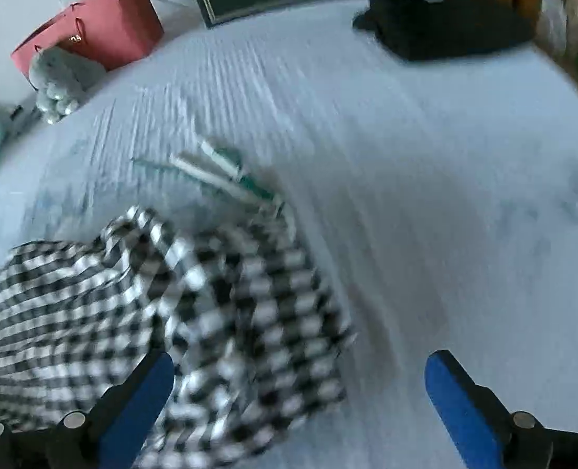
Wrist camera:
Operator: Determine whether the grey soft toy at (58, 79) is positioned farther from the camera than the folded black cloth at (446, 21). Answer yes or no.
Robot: Yes
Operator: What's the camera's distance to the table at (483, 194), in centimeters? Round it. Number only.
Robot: 22
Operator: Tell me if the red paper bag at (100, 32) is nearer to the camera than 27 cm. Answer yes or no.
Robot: No
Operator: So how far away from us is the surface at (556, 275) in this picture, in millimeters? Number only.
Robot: 177
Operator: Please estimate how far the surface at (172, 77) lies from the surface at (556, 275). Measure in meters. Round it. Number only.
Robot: 0.47
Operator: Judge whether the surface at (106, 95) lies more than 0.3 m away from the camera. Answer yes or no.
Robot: Yes
